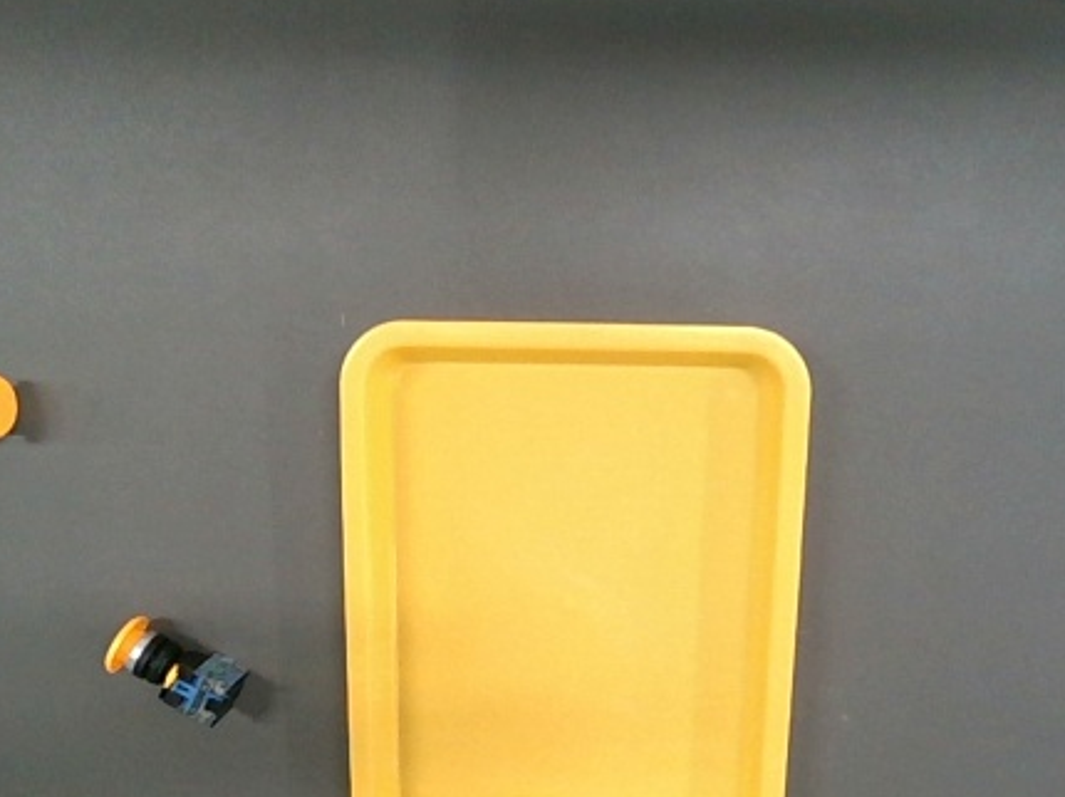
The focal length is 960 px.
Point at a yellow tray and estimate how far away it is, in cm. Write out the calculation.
Pixel: (575, 496)
Edges: (348, 590), (796, 603)
Size in pixels = √((796 - 348)² + (603 - 590)²) = 448 px
Real size ≈ 26.4 cm
Distance = focal length · real size / size in pixels = 960 · 26.4 / 448 = 56.6 cm
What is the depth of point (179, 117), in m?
0.557
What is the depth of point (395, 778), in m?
0.615
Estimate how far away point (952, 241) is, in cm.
54.4
